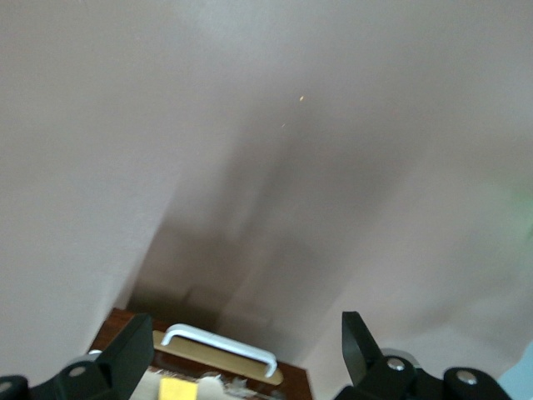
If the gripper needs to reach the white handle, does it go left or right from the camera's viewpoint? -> left
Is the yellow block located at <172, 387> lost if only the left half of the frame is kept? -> no
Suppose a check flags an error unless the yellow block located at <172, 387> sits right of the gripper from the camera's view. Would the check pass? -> no
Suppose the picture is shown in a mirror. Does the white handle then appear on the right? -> yes
